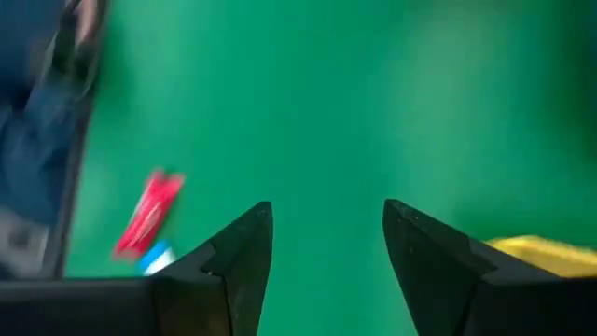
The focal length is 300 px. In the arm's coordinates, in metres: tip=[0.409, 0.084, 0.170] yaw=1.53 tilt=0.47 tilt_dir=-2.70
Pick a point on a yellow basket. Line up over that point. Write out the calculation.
Yellow basket: pixel (569, 260)
Spot straight below the gripper: (352, 198)
Gap right in the picture ≈ 0.138 m
Gap up in the picture ≈ -0.035 m
Picture right, in the arm's axes = (cos(yaw), sin(yaw)) = (cos(1.53), sin(1.53)) = (0.041, 0.999)
Picture up, in the arm's axes = (-sin(yaw), cos(yaw)) = (-0.999, 0.041)
Move = gap right * picture right + gap up * picture up = 0.138 * (0.041, 0.999) + (-0.035) * (-0.999, 0.041) = (0.041, 0.136) m
New position = tip + move = (0.409, 0.084) + (0.041, 0.136) = (0.450, 0.220) m
Length of the move = sqrt(0.041^2 + 0.136^2) = 0.142 m
Lined up already (within 0.02 m)? 0.142 >= 0.02, so no
